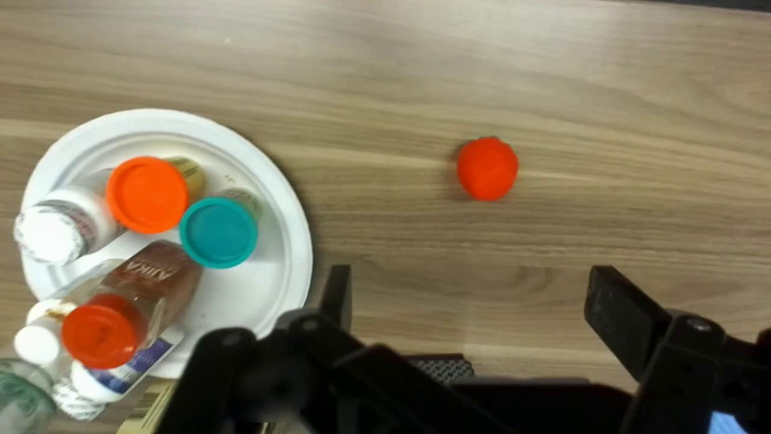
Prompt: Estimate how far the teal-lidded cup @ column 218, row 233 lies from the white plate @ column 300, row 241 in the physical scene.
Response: The distance is about 6.3 cm.

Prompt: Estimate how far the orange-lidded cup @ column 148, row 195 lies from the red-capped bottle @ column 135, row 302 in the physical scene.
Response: The distance is about 7.0 cm.

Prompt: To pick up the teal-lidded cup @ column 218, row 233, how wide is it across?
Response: The teal-lidded cup @ column 218, row 233: about 5.0 cm.

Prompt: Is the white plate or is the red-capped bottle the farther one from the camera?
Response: It would be the white plate.

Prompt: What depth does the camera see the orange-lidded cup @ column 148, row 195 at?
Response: 29.3 cm or so.

